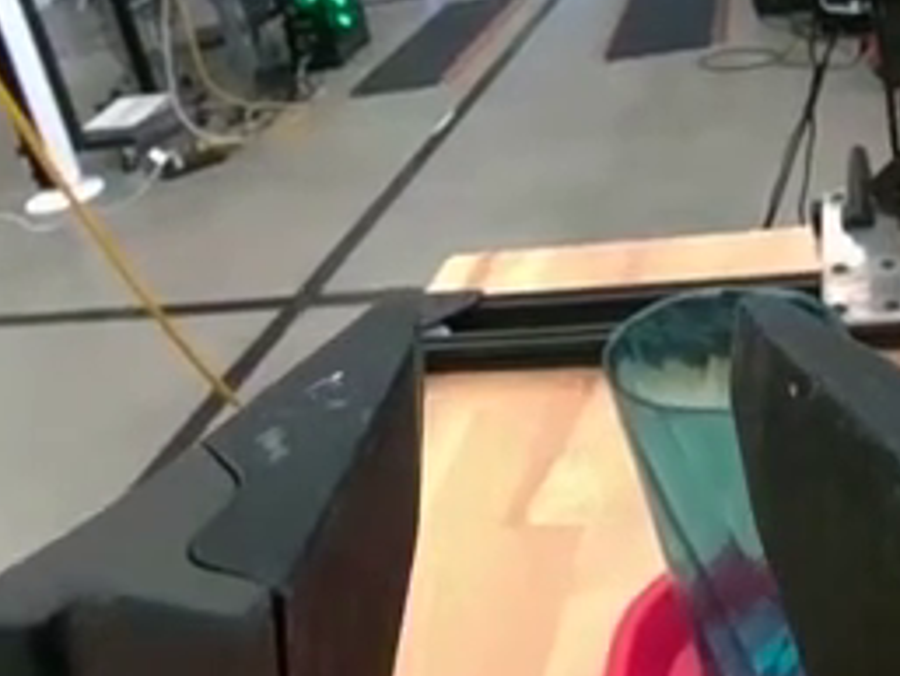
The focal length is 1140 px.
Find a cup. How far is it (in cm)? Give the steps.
Location: (667, 359)
Endpoints: (703, 665), (713, 291)
Apparent span = sqrt((713 - 703)**2 + (665 - 291)**2) = 374 px
Actual span ~ 15.1 cm
Depth = focal length * actual span / apparent span = 1140 * 15.1 / 374 = 46.0 cm
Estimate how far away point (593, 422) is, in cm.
68.7
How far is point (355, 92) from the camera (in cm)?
486.4
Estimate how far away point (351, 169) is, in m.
3.969
